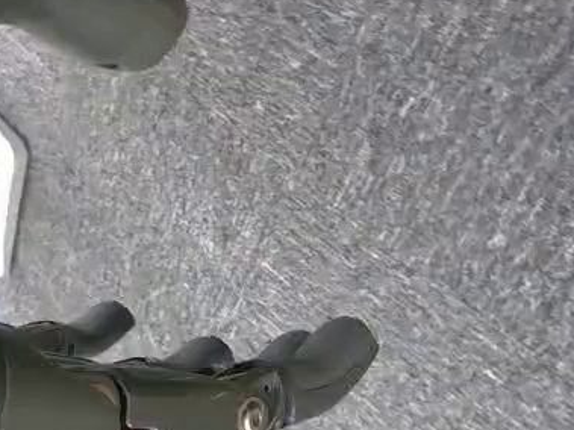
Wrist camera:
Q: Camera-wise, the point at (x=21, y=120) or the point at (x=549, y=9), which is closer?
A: the point at (x=549, y=9)
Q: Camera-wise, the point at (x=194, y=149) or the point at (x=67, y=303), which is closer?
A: the point at (x=194, y=149)
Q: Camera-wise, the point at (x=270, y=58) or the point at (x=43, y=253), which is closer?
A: the point at (x=270, y=58)
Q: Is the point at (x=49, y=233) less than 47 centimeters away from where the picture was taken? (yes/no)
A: no
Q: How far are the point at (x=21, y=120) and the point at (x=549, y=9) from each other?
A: 81.2 centimeters
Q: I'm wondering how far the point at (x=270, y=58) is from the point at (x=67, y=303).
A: 59.2 centimeters
